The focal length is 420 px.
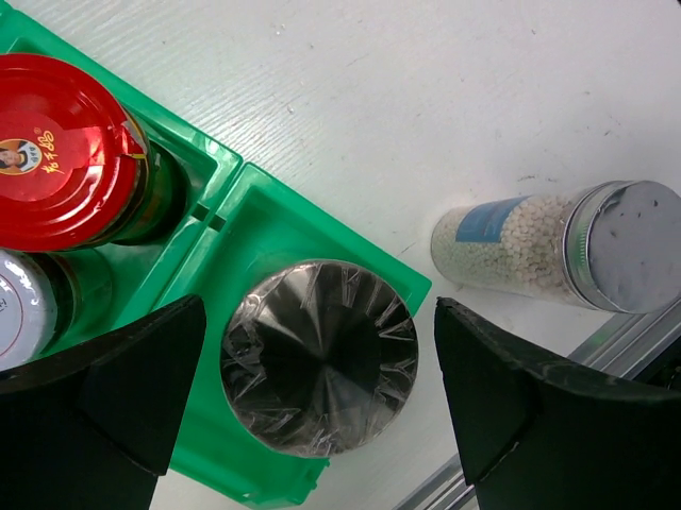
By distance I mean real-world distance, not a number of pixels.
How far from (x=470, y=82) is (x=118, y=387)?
1.033ft

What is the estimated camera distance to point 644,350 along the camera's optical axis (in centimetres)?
35.8

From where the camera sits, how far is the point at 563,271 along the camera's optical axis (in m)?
0.18

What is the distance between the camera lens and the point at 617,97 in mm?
339

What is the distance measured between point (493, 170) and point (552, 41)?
115 mm

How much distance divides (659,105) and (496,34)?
15.8cm

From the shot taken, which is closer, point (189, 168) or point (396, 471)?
point (189, 168)

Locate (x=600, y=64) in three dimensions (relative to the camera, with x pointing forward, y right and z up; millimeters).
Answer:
(335, 218, 158)

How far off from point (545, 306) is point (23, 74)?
35.3cm

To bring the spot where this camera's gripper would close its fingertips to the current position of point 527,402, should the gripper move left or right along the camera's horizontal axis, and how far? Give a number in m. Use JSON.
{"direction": "right", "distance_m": 0.042}

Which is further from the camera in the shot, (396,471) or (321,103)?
(396,471)

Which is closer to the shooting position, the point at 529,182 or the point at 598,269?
the point at 598,269

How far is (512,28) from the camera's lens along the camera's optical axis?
31.9cm

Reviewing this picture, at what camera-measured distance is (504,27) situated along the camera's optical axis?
318mm

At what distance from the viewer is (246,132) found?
28.5 centimetres

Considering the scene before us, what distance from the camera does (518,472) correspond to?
0.267 feet

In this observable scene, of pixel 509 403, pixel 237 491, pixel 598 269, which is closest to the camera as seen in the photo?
pixel 509 403

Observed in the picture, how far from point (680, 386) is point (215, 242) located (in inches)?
15.25

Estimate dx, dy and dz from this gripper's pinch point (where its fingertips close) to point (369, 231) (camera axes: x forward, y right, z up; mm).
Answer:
(156, 32, 37)

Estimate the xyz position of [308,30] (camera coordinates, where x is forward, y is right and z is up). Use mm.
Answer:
(289, -17, 160)

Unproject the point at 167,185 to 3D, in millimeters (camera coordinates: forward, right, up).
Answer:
(210, -83, 37)

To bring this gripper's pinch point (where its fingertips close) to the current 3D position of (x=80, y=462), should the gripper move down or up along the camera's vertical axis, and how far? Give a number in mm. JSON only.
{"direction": "down", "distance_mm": 22}

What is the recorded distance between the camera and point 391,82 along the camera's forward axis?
0.30m

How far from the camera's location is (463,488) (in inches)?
12.95

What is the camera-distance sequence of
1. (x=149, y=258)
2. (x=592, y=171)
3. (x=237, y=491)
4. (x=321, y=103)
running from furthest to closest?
(x=592, y=171) > (x=321, y=103) > (x=149, y=258) > (x=237, y=491)

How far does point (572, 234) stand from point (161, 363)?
6.54 inches

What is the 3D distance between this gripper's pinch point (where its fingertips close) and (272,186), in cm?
8.6
